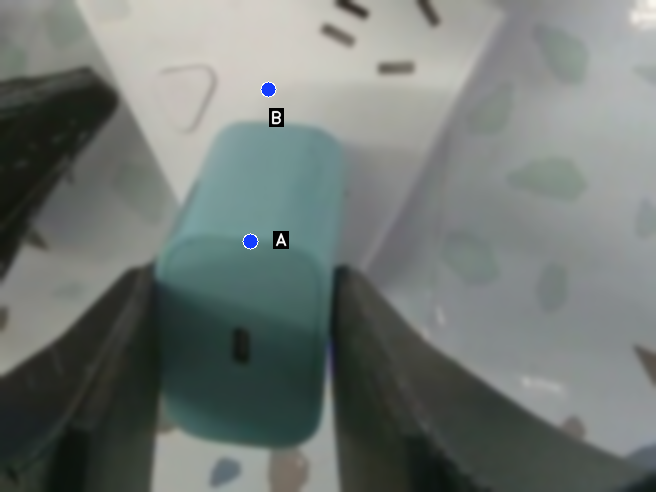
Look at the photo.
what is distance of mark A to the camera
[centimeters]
12.8 cm
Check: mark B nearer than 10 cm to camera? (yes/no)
no
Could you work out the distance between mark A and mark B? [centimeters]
6.8 cm
